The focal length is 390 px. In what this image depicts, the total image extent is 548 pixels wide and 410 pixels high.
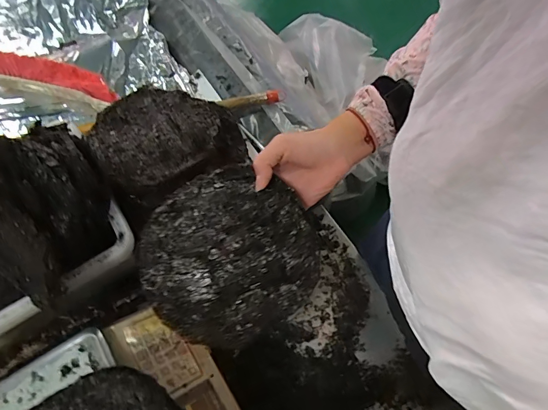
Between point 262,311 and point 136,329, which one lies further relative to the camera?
point 136,329

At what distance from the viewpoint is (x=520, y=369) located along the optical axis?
23.4 centimetres

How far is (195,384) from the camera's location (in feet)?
1.73

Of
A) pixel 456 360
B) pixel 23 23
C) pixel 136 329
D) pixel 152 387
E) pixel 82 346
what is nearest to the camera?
pixel 456 360

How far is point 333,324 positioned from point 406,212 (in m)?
0.51

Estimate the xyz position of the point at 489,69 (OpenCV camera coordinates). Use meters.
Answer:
(0.122, -0.077, 0.220)

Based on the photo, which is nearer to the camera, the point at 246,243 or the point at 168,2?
the point at 246,243

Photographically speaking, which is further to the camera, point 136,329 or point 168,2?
point 168,2

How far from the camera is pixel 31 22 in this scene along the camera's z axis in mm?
901

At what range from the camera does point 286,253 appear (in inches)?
16.94

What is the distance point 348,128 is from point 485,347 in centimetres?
26.1

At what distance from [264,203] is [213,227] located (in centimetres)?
6.6

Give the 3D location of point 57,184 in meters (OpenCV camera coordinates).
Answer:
(-0.255, -0.024, 0.456)

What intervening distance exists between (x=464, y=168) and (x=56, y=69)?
80.9cm

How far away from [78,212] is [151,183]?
105 mm

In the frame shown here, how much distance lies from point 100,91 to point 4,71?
190 millimetres

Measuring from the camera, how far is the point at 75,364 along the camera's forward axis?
0.48 m

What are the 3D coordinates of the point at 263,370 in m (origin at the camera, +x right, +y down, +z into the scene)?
(-0.020, 0.295, 0.691)

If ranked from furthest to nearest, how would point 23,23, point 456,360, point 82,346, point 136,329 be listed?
point 23,23
point 136,329
point 82,346
point 456,360

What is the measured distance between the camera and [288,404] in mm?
671

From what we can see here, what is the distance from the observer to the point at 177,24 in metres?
0.91

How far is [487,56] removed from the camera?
0.22 meters

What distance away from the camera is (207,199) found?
1.468ft
